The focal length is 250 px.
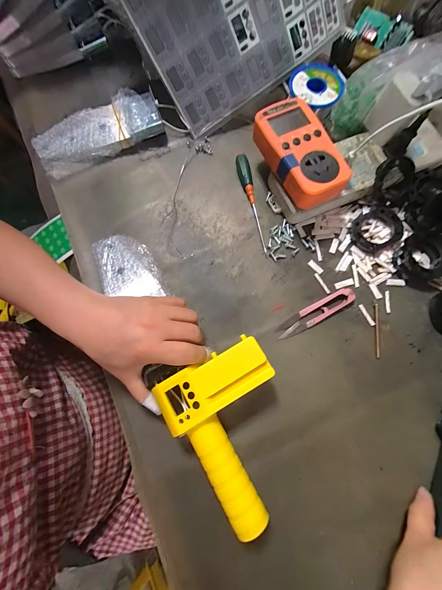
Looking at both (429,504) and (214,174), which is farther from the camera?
(214,174)

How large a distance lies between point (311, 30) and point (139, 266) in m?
0.38

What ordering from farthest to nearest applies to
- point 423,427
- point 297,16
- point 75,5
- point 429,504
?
1. point 75,5
2. point 297,16
3. point 423,427
4. point 429,504

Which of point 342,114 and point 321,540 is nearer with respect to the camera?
point 321,540

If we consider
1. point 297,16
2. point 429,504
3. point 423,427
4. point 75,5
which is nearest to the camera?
point 429,504

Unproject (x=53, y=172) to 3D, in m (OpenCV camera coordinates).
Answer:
(-0.230, -0.168, 0.343)

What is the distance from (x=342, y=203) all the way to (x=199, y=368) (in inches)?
10.76

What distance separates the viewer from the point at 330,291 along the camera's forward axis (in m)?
0.31

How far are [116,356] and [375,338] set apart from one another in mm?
285

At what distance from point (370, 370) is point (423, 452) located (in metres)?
0.09

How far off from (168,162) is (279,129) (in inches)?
6.22

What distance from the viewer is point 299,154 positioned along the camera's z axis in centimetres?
28.0

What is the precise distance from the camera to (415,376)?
11.17 inches

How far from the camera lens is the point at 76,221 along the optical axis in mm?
332

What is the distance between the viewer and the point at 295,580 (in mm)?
240

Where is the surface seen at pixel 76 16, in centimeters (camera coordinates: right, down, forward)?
(-20.6, -39.6, 35.7)

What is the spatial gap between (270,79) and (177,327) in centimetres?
35.5

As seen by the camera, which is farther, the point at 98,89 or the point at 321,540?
the point at 98,89

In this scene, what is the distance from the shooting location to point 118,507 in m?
0.35

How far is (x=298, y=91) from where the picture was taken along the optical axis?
312mm

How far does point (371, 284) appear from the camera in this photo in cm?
30.9

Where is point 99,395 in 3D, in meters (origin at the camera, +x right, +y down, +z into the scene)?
(-0.162, 0.135, 0.335)

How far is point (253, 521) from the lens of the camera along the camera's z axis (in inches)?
8.37
